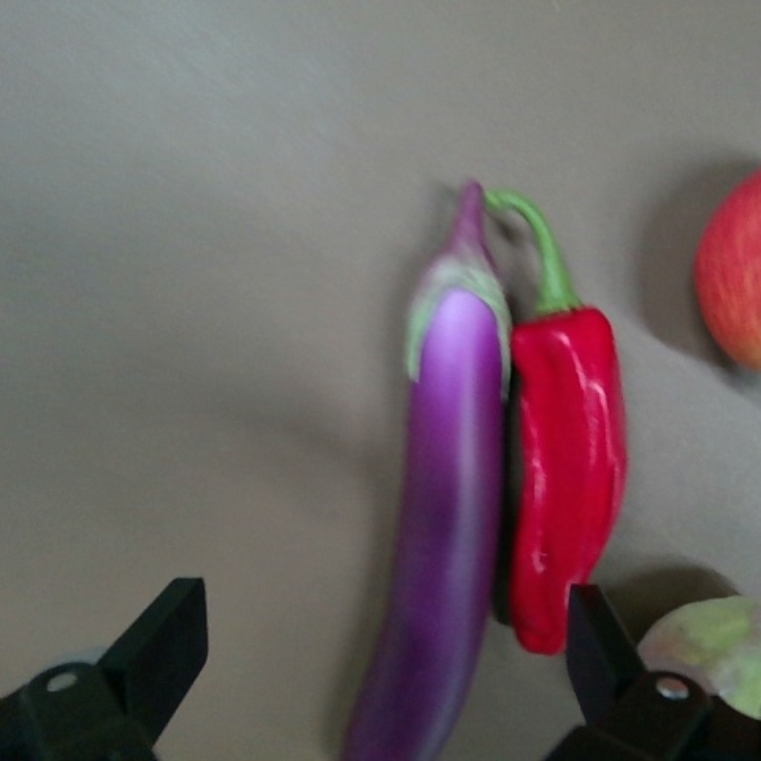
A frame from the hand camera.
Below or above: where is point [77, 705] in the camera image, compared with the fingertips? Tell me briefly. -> In the camera image, point [77, 705] is below the fingertips.
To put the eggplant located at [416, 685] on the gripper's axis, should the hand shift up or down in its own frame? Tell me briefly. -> It's down in the gripper's frame.
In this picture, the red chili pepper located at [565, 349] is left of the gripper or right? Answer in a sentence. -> Compared with the jaws, the red chili pepper located at [565, 349] is off to the right.
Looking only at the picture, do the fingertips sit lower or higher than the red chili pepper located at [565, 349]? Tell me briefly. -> The fingertips are lower in the picture.
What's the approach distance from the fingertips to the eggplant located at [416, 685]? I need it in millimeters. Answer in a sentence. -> The eggplant located at [416, 685] lies ahead of the gripper tips, along the gripper axis, by 59 millimeters.
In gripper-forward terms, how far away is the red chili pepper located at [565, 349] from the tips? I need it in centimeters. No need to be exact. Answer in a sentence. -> The forward offset of the red chili pepper located at [565, 349] from the gripper's fingertips along the gripper's pointing direction is 5 centimeters.
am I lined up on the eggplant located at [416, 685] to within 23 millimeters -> no
